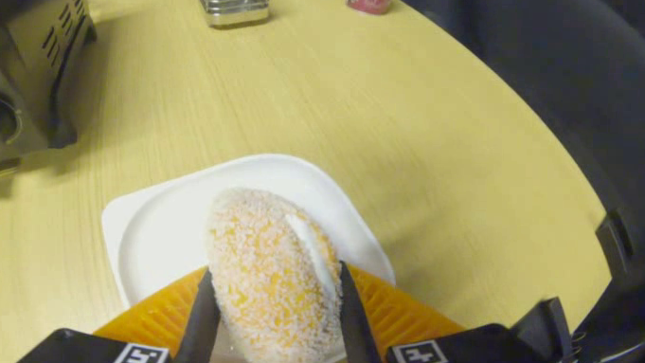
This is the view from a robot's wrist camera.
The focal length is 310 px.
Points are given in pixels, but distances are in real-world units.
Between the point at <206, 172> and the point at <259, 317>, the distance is 11.5 centimeters.
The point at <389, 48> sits 32.1 centimeters from the camera.
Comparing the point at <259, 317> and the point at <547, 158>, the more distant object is the point at <547, 158>.
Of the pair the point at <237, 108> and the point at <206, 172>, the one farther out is the point at <237, 108>.
